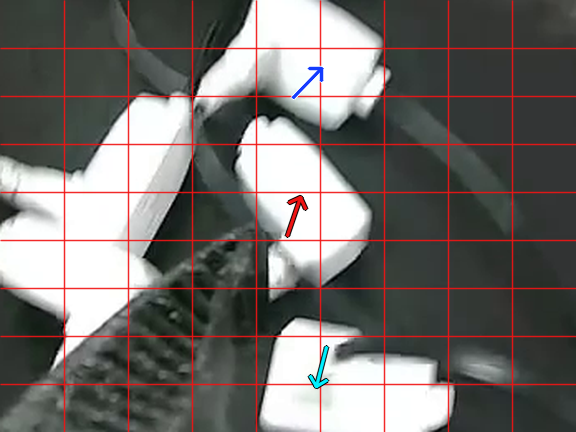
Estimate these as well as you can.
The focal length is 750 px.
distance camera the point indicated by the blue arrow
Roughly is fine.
About 26 centimeters
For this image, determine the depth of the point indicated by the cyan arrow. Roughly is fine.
About 24 centimeters
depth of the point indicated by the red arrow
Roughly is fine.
About 24 centimeters
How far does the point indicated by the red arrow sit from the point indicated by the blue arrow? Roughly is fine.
About 5 centimeters
